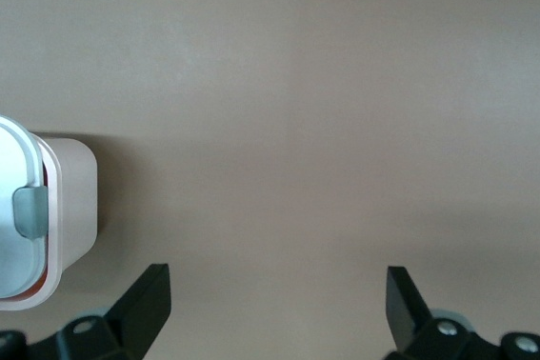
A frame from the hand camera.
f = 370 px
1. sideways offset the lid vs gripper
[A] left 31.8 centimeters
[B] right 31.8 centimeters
[A]
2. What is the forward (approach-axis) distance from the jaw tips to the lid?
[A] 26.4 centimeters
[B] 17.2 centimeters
[A]
